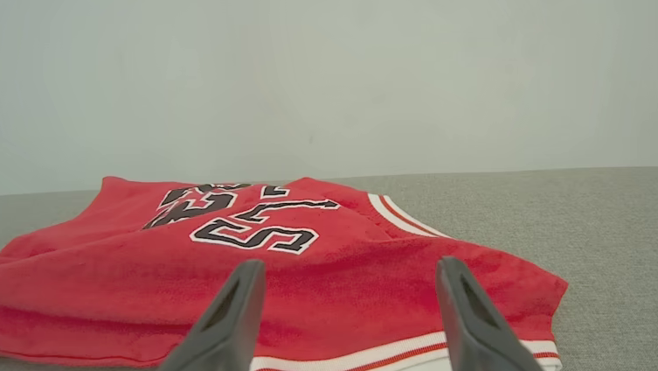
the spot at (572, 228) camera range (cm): 33
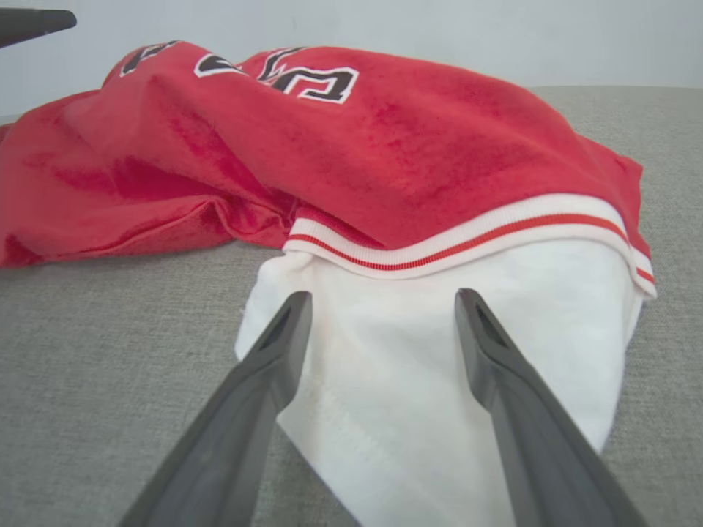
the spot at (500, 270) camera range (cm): 11
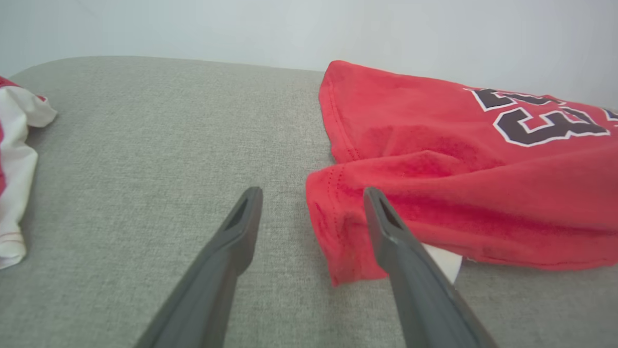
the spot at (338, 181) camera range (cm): 13
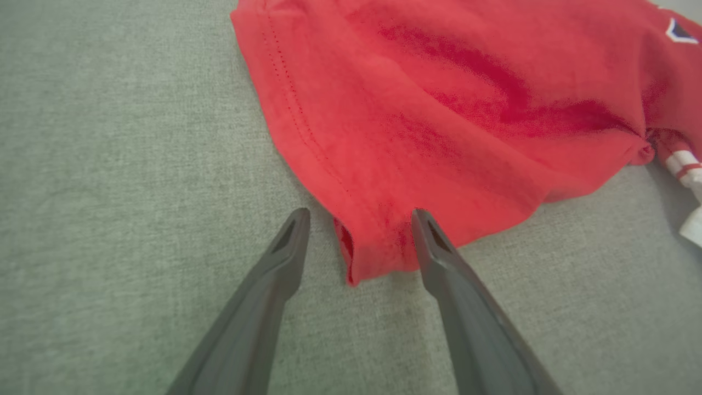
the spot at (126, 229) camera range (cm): 10
